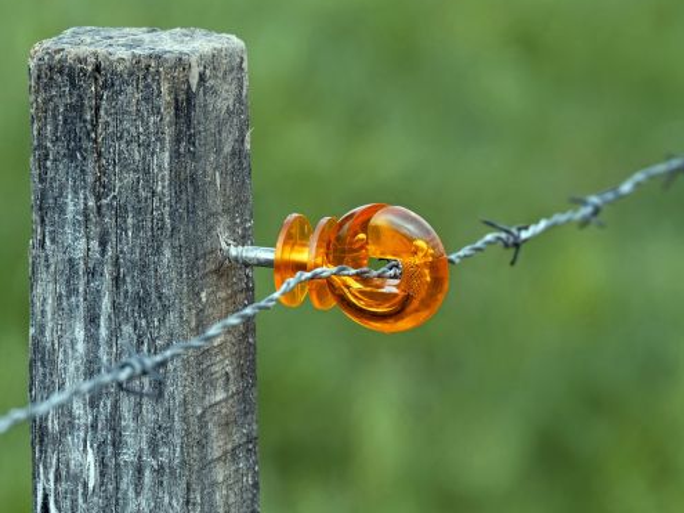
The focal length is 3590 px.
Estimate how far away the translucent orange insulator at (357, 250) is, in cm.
111.5
